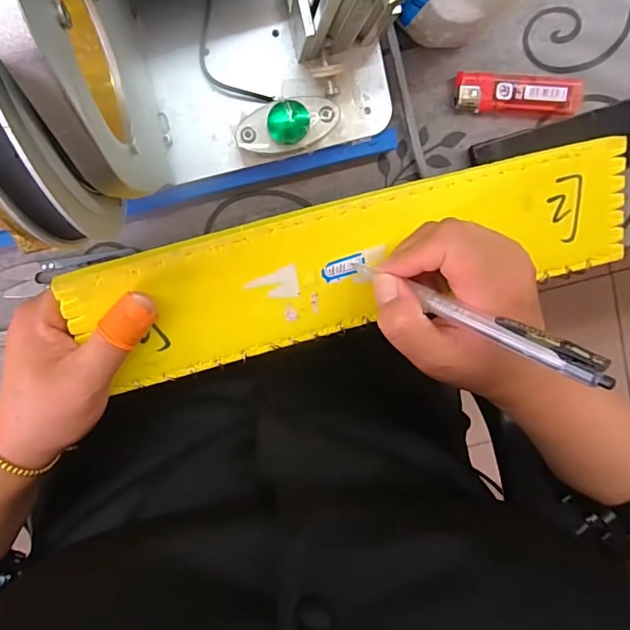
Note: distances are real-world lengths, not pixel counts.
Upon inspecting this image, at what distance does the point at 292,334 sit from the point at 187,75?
17.2 centimetres

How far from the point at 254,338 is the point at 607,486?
22.5cm

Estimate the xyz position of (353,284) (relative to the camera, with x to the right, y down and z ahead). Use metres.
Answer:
(0.021, -0.020, 0.301)

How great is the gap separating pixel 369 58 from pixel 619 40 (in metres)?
0.168

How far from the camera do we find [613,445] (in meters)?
0.309

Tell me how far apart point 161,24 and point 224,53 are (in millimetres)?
40

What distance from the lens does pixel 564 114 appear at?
1.065ft

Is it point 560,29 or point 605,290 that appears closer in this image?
point 560,29

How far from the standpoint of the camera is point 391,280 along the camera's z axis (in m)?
0.262

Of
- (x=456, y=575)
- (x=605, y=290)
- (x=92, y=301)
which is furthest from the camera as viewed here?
(x=605, y=290)

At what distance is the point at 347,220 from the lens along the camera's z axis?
28.3 centimetres

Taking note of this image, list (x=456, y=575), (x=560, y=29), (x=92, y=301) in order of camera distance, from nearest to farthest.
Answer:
(x=456, y=575)
(x=92, y=301)
(x=560, y=29)

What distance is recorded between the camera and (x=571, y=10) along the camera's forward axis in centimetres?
31.5

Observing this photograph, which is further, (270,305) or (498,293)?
(270,305)

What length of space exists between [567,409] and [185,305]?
8.98 inches

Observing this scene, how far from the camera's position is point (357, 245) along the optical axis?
29.2 centimetres

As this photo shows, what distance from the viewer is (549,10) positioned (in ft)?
1.026

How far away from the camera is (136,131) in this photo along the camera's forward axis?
181 millimetres

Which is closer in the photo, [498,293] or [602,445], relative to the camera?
[498,293]

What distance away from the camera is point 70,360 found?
243mm

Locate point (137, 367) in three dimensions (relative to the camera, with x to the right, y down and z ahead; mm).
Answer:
(-108, 31, 273)

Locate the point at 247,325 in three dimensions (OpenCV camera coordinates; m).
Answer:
(-0.044, 0.006, 0.288)

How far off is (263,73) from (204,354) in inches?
6.91
